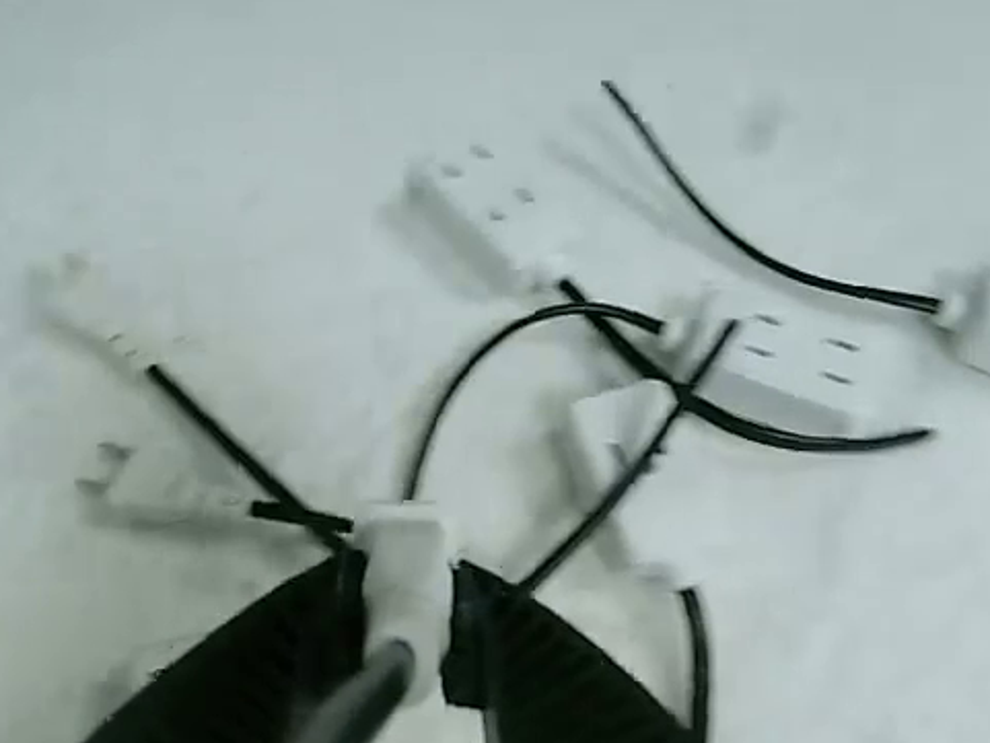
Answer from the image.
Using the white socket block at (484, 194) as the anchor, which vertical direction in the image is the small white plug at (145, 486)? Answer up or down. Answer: down
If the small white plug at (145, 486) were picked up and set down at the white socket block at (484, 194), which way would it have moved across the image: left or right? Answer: right
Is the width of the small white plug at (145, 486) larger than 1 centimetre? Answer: yes
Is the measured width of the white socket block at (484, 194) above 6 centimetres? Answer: no
